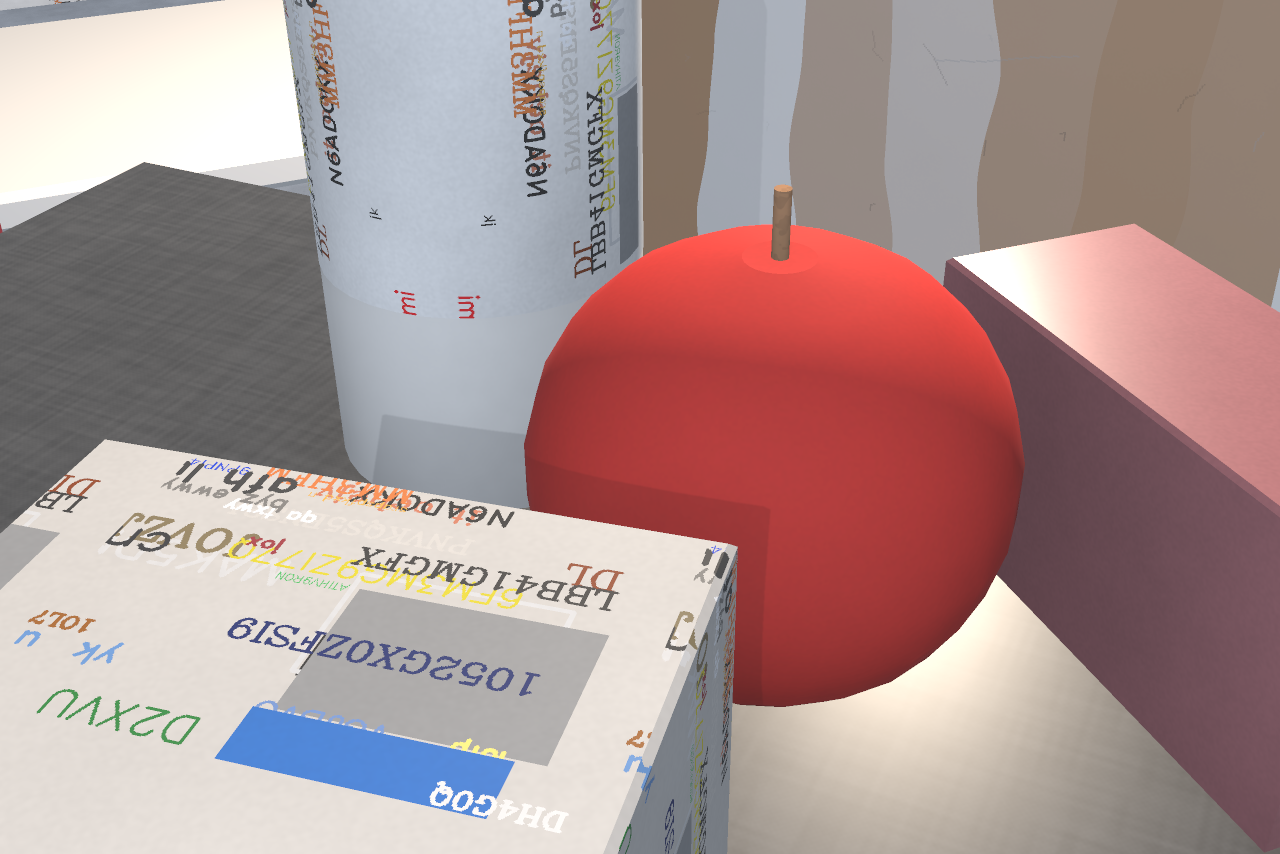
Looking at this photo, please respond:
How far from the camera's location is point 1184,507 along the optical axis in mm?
199

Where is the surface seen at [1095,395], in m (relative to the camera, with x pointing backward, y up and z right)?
(-0.213, 0.005, 0.066)

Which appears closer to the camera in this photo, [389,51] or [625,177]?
[389,51]

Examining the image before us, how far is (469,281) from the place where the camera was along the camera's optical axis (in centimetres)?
24.3

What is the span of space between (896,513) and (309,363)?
16.8 cm

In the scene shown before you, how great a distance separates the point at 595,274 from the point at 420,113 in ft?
0.140

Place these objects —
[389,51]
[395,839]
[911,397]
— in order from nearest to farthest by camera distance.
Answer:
[395,839] < [911,397] < [389,51]

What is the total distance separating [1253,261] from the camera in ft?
1.702

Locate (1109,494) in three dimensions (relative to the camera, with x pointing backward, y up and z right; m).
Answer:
(-0.214, -0.010, 0.069)

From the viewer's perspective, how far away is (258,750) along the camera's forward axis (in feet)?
0.382

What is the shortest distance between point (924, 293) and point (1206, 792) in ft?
0.268

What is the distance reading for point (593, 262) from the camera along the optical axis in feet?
0.822

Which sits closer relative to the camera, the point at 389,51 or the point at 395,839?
the point at 395,839

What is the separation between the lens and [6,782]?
0.114 m

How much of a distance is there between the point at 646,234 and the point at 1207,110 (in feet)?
0.760

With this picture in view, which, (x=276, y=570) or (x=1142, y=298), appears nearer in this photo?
(x=276, y=570)

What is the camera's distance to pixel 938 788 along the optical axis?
0.686 feet

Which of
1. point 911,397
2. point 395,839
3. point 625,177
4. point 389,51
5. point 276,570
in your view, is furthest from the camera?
point 625,177

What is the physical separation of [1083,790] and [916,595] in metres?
0.044

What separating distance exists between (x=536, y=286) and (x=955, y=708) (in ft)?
0.316

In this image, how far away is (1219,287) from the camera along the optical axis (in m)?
0.233

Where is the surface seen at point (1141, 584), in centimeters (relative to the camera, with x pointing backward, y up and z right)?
(-21.1, -2.3, 7.3)

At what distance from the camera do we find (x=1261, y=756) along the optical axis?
19.4cm
